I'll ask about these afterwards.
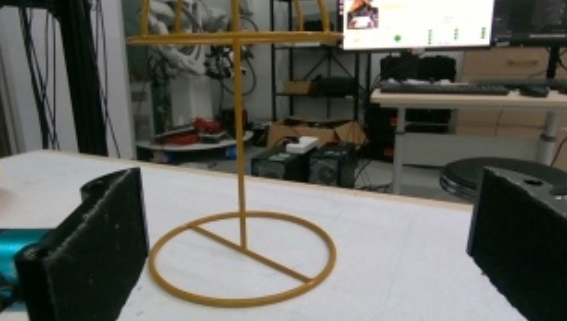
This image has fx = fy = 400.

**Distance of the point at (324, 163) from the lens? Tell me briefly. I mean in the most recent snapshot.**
Roughly 1.80 m.

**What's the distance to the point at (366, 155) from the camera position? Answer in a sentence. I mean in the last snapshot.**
I'd estimate 2.94 m.

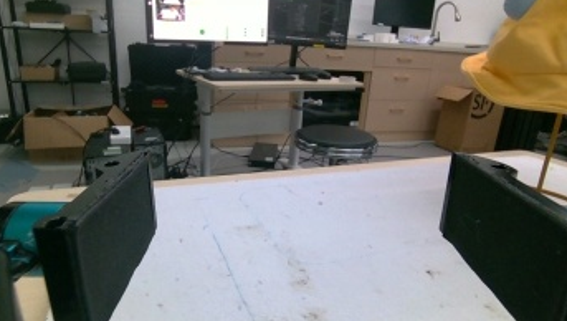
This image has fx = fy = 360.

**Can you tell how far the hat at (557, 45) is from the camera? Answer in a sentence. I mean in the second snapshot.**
Its depth is about 0.37 m.

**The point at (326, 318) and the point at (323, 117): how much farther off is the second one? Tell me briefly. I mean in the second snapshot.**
Around 2.70 m deeper.

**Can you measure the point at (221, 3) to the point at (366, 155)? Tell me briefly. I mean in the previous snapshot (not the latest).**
Looks like 1.78 m.

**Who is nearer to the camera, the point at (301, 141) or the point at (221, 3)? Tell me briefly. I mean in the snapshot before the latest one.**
The point at (301, 141), it seems.

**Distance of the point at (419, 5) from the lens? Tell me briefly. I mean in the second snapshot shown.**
3.26 m from the camera.

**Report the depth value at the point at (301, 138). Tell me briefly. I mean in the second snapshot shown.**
Roughly 1.36 m.

